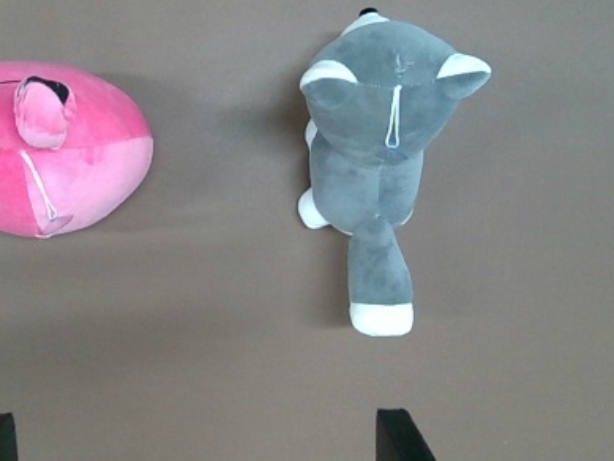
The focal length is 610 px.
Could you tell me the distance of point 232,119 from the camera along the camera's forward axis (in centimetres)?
59.4

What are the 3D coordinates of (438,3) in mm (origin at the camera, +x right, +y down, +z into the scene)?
(128, -223, 607)

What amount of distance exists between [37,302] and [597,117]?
59.4 centimetres

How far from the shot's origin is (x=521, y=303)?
2.164 feet

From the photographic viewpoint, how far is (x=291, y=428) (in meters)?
0.645

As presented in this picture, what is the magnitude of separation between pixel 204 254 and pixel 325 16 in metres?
0.264

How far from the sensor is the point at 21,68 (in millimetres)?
448

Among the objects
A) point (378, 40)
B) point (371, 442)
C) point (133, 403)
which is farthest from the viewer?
point (371, 442)

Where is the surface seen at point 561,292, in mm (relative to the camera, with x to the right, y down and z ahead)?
(259, 63, 664)

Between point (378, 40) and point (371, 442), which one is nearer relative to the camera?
point (378, 40)

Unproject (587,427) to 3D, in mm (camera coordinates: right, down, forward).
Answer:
(293, 206, 688)

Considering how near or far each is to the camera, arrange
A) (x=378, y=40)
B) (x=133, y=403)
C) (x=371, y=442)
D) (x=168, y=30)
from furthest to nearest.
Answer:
(x=371, y=442), (x=133, y=403), (x=168, y=30), (x=378, y=40)

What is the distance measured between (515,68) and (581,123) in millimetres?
89

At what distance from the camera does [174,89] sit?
1.910 feet

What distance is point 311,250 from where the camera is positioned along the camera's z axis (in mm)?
622

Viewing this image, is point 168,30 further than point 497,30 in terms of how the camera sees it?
No

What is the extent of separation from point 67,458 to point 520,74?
603mm

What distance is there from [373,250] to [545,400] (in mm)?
293

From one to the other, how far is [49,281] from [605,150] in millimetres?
576

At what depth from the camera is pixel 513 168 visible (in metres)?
0.639

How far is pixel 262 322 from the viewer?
2.051 ft

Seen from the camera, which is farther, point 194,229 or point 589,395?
point 589,395

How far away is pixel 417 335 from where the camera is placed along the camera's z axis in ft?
2.131
